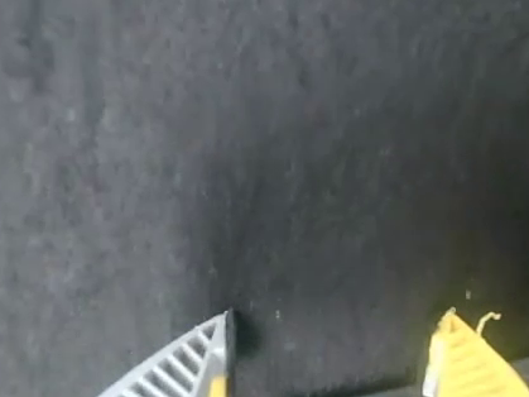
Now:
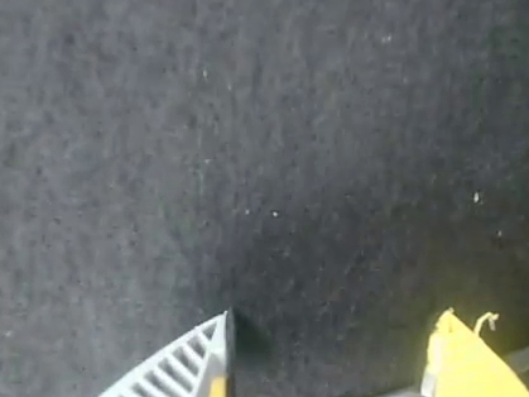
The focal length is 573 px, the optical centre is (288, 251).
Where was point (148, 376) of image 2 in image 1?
on the gripper
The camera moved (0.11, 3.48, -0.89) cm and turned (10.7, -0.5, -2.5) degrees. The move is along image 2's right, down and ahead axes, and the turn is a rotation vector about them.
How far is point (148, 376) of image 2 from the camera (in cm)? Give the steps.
In image 1: it moves with the camera, so can't triangulate
Depth by eye ≈ 10.1 cm
